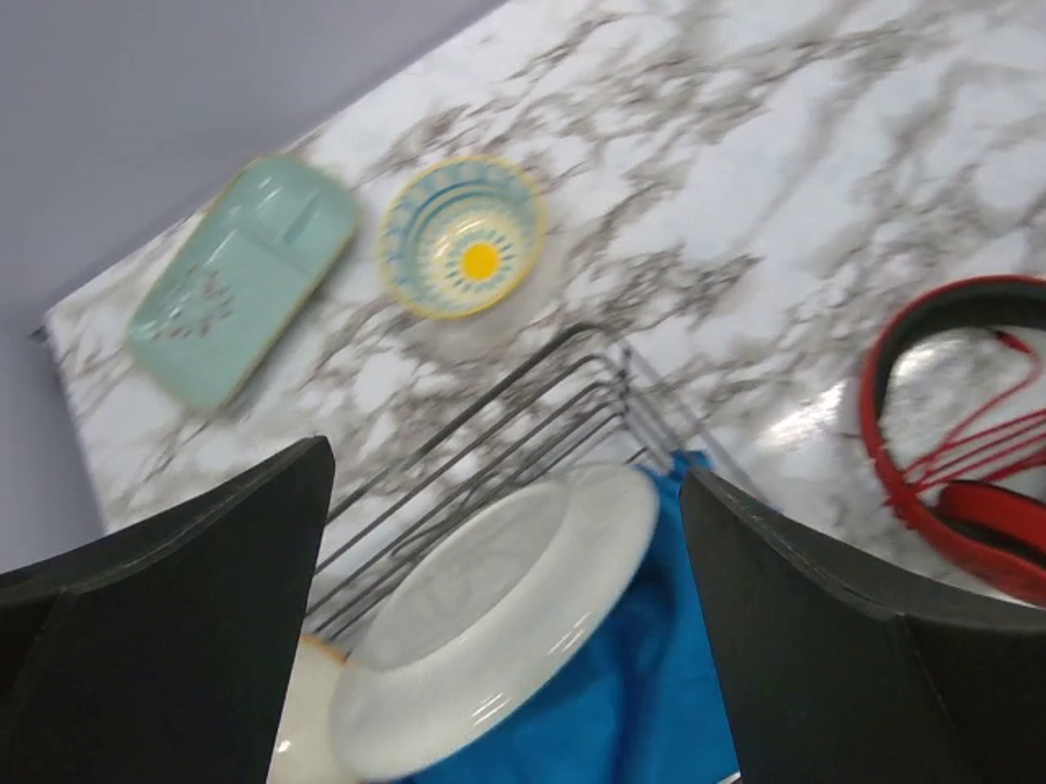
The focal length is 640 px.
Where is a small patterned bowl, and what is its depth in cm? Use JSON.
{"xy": [463, 232], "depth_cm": 49.4}
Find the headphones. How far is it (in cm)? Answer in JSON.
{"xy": [986, 526], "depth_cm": 33.3}
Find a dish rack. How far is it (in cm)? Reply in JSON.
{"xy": [585, 400], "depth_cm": 45.4}
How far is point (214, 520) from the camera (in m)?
0.107
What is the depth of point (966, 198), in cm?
42.6
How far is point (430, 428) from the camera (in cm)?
47.6
